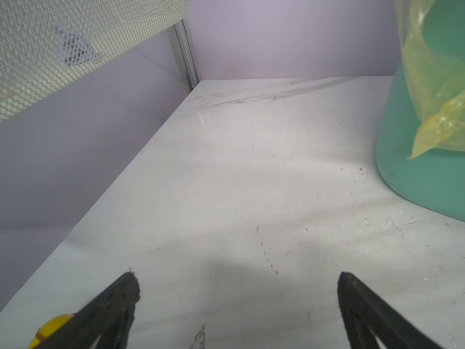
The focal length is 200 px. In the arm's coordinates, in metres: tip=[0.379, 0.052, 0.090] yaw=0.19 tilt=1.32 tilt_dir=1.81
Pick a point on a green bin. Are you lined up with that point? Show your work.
Green bin: at (453, 186)
Going straight down, the gripper lands at: (253, 329)
Offset right in the image ≈ 0.155 m
Offset up in the image ≈ 0.064 m
Image right, in the arm's axes = (cos(yaw), sin(yaw)) = (cos(0.19), sin(0.19)) = (0.982, 0.189)
Image up, in the arm's axes = (-sin(yaw), cos(yaw)) = (-0.189, 0.982)
Move = offset right × image right + offset up × image up = 0.155 × (0.982, 0.189) + 0.064 × (-0.189, 0.982) = (0.140, 0.092) m
New position = tip + move = (0.379, 0.052) + (0.140, 0.092) = (0.519, 0.144) m
Distance to move = √(0.140² + 0.092²) = 0.168 m
Lined up (within 0.02 m)? 0.168 ≥ 0.02, so no
